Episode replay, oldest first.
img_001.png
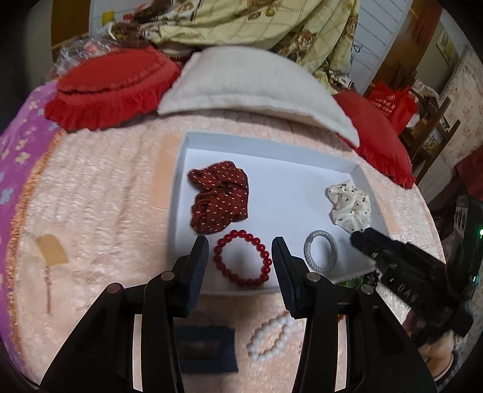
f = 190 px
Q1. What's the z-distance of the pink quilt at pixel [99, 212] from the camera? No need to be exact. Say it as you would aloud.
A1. eighteen centimetres

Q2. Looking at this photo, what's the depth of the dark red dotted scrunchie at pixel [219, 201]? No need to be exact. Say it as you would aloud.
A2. twenty centimetres

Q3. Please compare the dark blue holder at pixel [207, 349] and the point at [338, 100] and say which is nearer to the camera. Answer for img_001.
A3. the dark blue holder at pixel [207, 349]

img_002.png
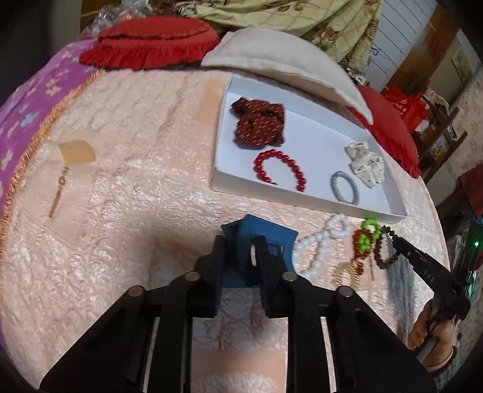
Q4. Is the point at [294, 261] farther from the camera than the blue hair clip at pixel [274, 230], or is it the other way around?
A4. the point at [294, 261]

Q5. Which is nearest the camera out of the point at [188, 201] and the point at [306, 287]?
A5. the point at [306, 287]

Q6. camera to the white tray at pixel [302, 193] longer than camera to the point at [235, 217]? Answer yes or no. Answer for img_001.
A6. yes

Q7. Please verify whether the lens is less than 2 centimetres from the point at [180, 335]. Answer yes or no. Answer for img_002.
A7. no

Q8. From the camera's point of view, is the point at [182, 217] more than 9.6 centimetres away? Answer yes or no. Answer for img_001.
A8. yes

